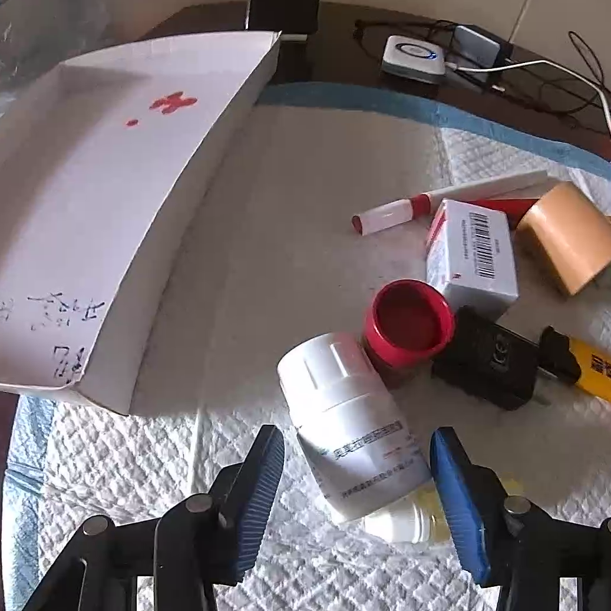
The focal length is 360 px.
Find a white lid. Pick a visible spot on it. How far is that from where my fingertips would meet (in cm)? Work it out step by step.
Where the fingertips would meet: pixel (354, 446), depth ≈ 13.1 cm
White lid: pixel (329, 370), depth ≈ 11.1 cm
Forward = object depth − fingertip depth = 11.1 − 13.1 = -2.0 cm
Right of the fingertips ≈ -0.8 cm
Down from the fingertips ≈ -2.9 cm
Straight-line distance = √(forward² + right² + down²) = √((-2.0)² + (-0.8)² + (-2.9)²) = 3.6 cm
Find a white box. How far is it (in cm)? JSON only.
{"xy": [469, 253], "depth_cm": 14.3}
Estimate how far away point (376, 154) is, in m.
0.205
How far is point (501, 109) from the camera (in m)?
0.263
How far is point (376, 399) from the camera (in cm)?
10.7
